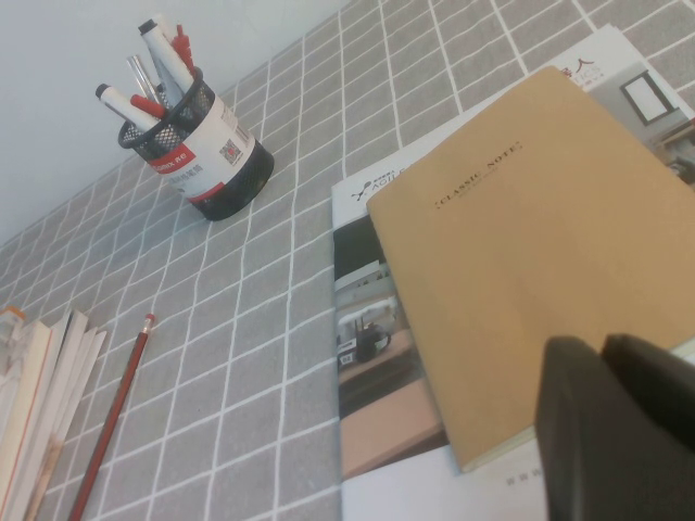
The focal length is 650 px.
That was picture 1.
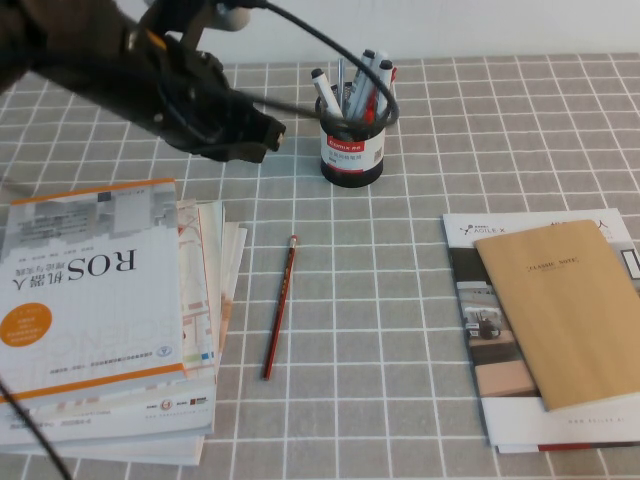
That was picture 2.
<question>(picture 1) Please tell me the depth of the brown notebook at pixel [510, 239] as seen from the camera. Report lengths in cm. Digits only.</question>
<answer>32.4</answer>
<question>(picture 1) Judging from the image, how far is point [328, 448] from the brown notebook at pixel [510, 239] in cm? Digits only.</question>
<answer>14.0</answer>
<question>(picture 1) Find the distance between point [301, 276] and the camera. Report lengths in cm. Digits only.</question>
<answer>44.3</answer>
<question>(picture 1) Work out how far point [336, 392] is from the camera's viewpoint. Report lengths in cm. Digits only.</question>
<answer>35.4</answer>
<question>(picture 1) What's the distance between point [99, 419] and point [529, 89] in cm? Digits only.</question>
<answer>37.0</answer>
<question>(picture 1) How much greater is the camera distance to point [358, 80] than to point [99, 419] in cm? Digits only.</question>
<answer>9.9</answer>
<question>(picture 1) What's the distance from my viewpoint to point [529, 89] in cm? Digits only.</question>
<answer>39.0</answer>
